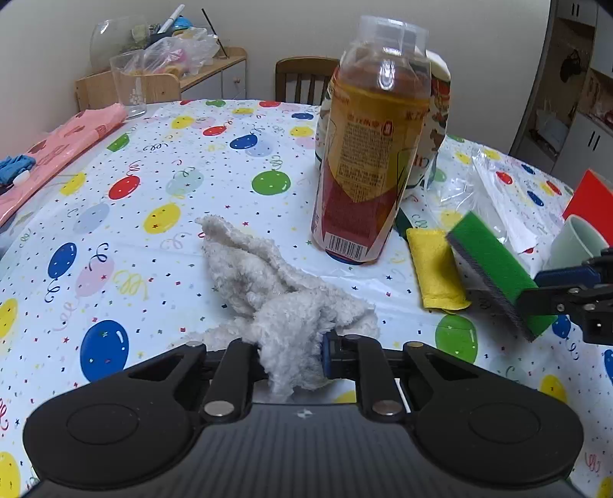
[request] Distance between pixel <370, 233> and pixel <508, 59> please
(Unit: m) Roughly is fine. Digits only.
[reply] 1.25
[request] Distance between pixel <363, 117> and pixel <293, 53> please
(Unit: m) Roughly is fine. Digits only.
[reply] 1.02
[request] Distance between pixel <308, 473> and pixel <328, 254> please
(Unit: m) Roughly is fine. Digits only.
[reply] 0.20
[request] Range to pixel <328, 254>, in m? Roughly is fine. Digits only.
[reply] 0.24
